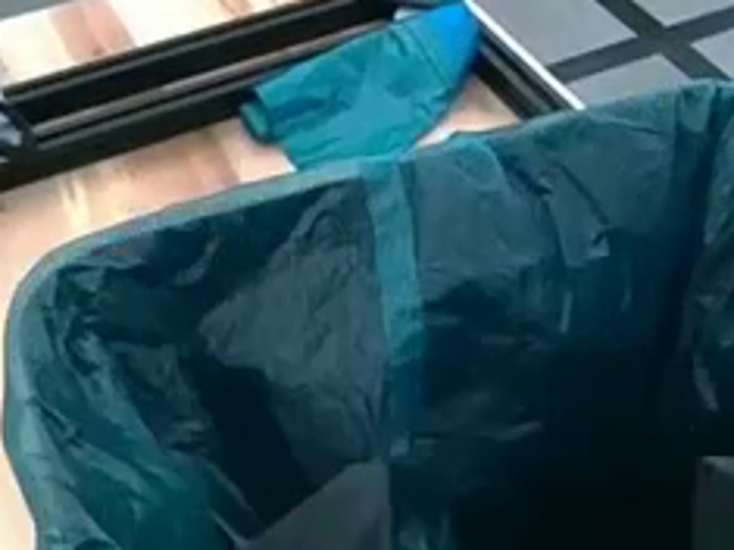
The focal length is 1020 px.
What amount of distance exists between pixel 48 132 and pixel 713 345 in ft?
1.519

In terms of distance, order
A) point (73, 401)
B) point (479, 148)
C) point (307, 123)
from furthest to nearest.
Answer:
point (307, 123) → point (479, 148) → point (73, 401)

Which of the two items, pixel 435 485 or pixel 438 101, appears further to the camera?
pixel 438 101

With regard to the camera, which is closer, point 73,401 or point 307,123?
point 73,401

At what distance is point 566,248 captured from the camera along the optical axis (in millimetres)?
248

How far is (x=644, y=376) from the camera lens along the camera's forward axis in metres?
0.272

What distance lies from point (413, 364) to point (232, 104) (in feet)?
1.404

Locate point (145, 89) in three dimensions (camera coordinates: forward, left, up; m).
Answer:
(0.660, 0.139, 0.117)

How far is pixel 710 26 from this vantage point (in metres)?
2.050

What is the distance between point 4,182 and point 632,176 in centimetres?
44.9

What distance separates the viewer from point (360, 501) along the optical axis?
0.094 meters

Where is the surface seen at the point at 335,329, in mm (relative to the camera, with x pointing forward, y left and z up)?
(237, 7, -13)

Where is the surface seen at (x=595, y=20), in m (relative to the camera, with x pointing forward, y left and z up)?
(2.088, -0.475, 0.525)

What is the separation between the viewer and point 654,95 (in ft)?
0.842

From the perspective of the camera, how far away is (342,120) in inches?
24.40

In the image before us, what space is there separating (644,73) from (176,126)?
4.936 feet

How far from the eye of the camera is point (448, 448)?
0.256m

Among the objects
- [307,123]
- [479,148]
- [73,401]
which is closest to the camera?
[73,401]

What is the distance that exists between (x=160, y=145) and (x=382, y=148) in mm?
135

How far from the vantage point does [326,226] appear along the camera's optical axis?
23.8cm

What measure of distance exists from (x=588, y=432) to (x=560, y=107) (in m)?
0.363

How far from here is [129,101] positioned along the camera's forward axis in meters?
0.644
